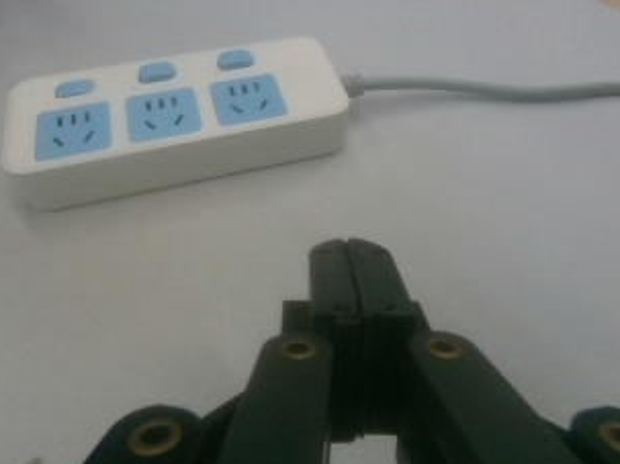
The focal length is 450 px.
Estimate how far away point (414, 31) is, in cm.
30.9
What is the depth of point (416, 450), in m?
0.070
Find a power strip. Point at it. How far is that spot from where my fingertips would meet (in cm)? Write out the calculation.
Where the fingertips would meet: at (341, 271), depth ≈ 11.2 cm
Power strip: at (121, 129), depth ≈ 21.0 cm
Forward = object depth - fingertip depth = 21.0 - 11.2 = 9.8 cm
Right of the fingertips ≈ -9.6 cm
Down from the fingertips ≈ -6.1 cm
Distance = sqrt(forward^2 + right^2 + down^2) = sqrt(9.8^2 + (-9.6)^2 + (-6.1)^2) = 15.0 cm
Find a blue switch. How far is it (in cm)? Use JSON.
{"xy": [232, 60], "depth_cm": 23.7}
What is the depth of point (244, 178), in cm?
23.3
